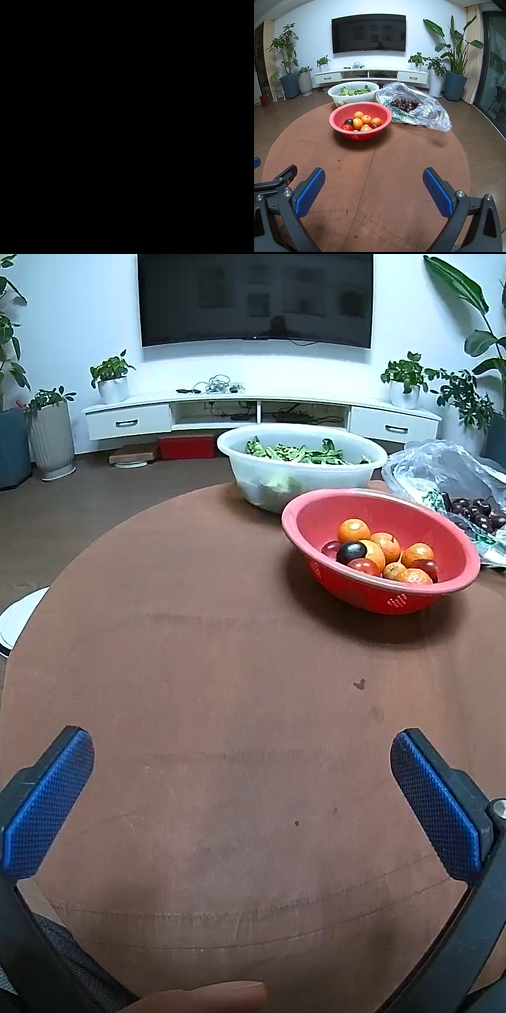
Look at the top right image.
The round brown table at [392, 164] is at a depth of 11.5in.
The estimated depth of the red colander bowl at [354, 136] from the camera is 12.6in.
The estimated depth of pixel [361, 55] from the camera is 87.0in.
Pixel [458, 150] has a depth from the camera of 13.4in.
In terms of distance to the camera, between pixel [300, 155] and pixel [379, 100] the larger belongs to pixel [379, 100].
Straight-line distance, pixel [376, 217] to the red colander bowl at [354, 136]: 8.4in.
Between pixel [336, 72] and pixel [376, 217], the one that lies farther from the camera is pixel [336, 72].
